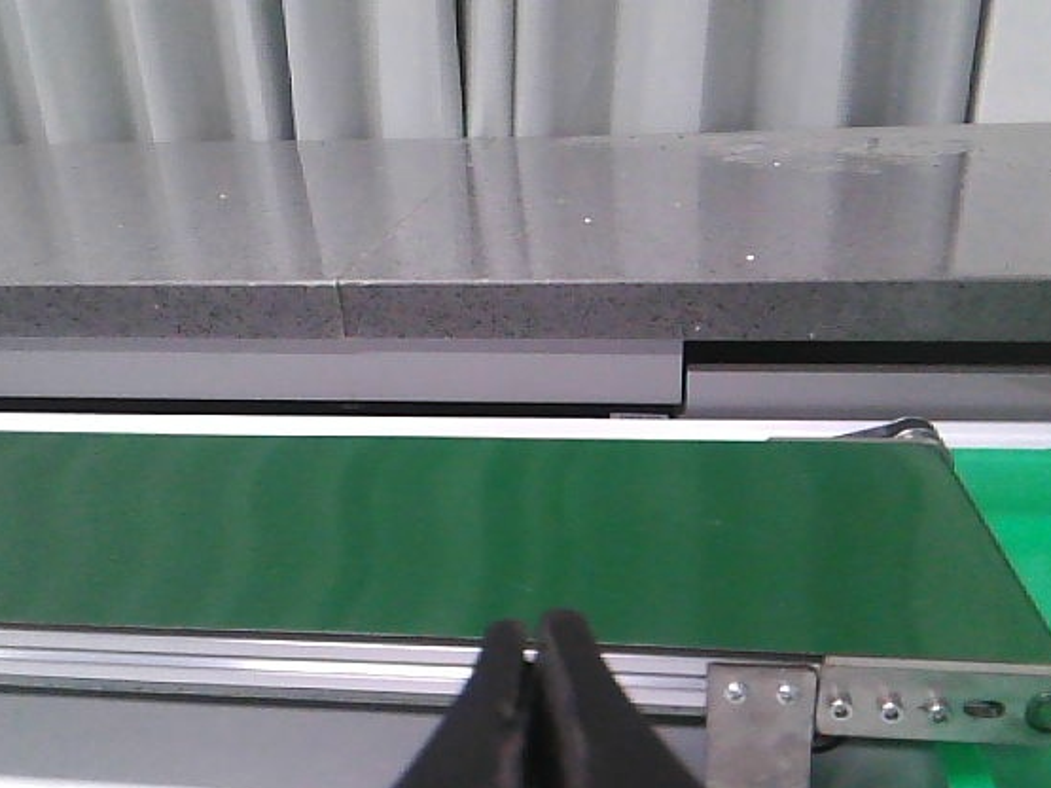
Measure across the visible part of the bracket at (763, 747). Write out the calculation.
Physical span ≈ 3.2 cm
Edges: (707, 747), (811, 747)
Span in the image = 811 − 707 = 104 px
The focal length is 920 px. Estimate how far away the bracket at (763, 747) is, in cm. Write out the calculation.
Depth = focal length × physical span / span in the image = 920 × 3.2 / 104 = 28.3 cm
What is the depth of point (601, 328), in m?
0.57
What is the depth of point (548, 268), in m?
0.59
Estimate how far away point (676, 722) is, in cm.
31.4
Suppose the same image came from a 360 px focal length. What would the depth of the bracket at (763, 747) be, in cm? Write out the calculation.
Depth = focal length × physical span / span in the image = 360 × 3.2 / 104 = 11.1 cm
